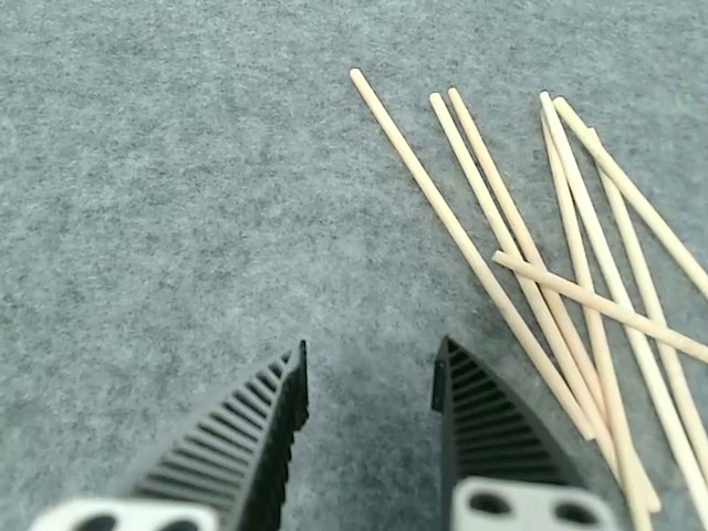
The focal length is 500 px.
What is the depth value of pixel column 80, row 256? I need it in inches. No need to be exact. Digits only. 8
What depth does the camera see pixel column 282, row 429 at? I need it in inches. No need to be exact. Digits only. 4
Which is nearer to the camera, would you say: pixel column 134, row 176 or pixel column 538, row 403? pixel column 538, row 403
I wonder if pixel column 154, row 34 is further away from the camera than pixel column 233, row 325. Yes
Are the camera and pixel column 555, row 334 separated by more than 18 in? No
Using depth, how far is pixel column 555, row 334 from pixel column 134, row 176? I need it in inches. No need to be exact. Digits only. 7
